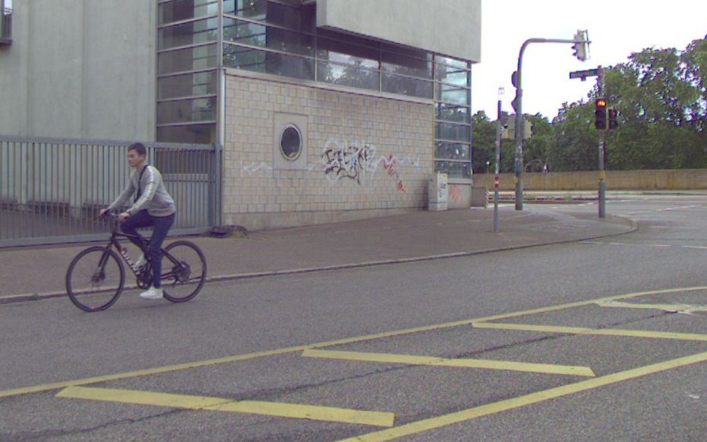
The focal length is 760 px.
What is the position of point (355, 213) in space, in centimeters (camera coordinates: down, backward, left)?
(-22, -2096, -2)

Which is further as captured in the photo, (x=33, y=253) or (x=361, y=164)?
(x=361, y=164)

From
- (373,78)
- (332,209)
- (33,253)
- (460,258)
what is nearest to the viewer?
(33,253)

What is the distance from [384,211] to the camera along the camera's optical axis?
2132cm

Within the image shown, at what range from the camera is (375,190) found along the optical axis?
2253 centimetres

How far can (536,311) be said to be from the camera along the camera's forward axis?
25.9ft

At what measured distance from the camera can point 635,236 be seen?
54.3ft

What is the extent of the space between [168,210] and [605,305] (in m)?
4.85

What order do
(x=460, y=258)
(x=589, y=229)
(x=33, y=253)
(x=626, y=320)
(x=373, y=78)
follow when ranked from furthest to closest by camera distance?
1. (x=373, y=78)
2. (x=589, y=229)
3. (x=460, y=258)
4. (x=33, y=253)
5. (x=626, y=320)

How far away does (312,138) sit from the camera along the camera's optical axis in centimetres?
2002

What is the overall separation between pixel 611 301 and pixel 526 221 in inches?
432

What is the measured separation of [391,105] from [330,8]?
505cm

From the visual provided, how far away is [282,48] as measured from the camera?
18921mm

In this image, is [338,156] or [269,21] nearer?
[269,21]

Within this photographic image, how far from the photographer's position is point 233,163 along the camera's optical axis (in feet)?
58.0

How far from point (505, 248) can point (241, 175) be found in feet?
21.7

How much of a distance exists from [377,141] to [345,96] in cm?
193

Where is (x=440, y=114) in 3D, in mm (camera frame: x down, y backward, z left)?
(-3329, -25132, -2723)

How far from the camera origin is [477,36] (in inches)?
983

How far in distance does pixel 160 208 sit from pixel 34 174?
603 inches

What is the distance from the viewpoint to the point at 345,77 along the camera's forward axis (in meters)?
21.1

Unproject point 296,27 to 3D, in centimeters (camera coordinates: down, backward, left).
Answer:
(-483, -1939, 147)

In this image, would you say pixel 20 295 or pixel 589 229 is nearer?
pixel 20 295
